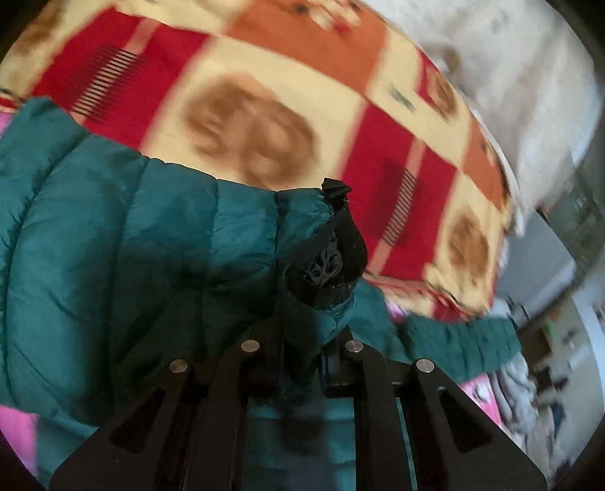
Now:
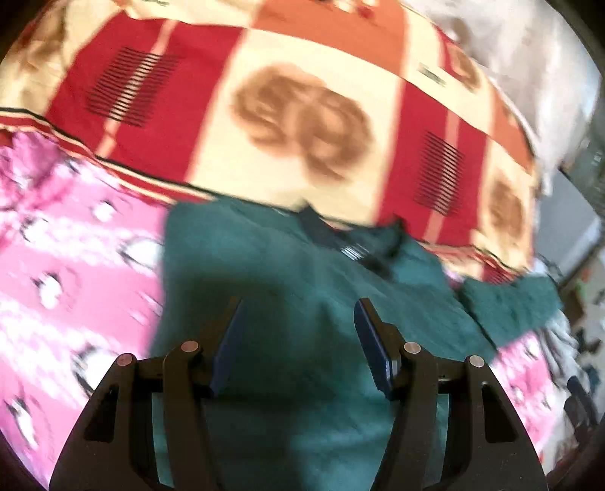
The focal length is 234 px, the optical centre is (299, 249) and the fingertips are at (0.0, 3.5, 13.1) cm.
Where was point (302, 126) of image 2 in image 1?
[246, 140]
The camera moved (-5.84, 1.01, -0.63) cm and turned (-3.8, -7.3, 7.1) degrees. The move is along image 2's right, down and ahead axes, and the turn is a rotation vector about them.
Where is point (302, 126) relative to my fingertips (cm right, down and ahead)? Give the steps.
Same point in image 1: (246, 140)
Lens distortion: too large to triangulate
Depth by eye ≈ 28.3 cm
Right of the camera ≈ 0.4 cm
Down from the camera ≈ -16.5 cm
From the fingertips = (right, down, depth) - fingertips = (0.4, -16.5, 28.3) - (0.0, 3.5, 13.1) = (0.4, -20.0, 15.2) cm
Would the fingertips close on that exact spot? no
